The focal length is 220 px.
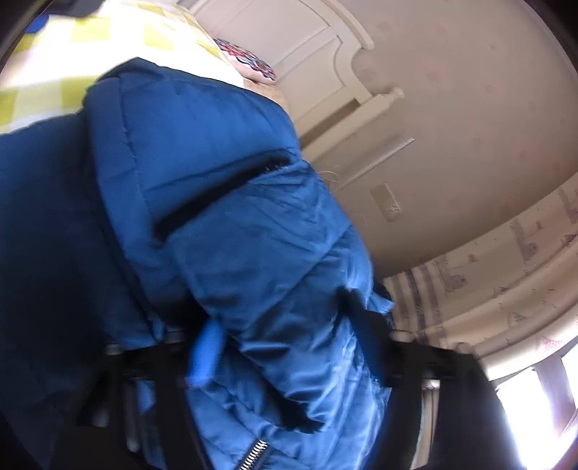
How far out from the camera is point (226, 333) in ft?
0.29

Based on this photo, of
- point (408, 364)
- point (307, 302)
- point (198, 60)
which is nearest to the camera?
point (408, 364)

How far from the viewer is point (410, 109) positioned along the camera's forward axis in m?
0.75

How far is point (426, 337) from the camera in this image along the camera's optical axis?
0.55 metres

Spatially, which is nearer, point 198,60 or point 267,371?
point 267,371

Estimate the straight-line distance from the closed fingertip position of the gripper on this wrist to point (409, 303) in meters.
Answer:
0.76

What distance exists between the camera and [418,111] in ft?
2.44

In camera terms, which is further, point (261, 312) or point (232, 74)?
point (232, 74)

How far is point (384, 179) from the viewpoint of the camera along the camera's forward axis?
3.016 feet

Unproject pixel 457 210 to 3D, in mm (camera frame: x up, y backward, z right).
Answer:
(132, -815, 784)

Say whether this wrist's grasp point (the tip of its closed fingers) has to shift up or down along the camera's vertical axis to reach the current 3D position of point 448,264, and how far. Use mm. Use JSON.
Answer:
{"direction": "down", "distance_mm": 59}

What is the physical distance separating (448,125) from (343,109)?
49.0 cm

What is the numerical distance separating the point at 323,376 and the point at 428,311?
78.9cm

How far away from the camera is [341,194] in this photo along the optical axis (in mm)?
1012

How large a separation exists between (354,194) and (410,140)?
368mm

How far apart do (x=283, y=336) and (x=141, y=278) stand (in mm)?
62

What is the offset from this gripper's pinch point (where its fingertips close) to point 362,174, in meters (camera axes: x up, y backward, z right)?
(0.327, -0.817, 0.333)

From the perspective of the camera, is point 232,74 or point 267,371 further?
point 232,74

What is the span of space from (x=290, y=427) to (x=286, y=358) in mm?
46

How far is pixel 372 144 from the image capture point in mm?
882

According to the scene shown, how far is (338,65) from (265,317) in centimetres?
109.5

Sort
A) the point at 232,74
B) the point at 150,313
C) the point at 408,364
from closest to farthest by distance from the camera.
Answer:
1. the point at 408,364
2. the point at 150,313
3. the point at 232,74

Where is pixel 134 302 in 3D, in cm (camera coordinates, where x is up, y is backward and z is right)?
(-2.6, -7.4, -6.3)

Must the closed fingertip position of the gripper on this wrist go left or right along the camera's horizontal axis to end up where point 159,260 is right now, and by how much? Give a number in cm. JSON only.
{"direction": "left", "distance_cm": 5.3}

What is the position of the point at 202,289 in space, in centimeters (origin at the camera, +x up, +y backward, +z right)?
(-1.9, -8.1, -3.3)

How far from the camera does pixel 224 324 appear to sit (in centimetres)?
8.2

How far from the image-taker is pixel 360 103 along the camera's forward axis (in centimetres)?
80.8
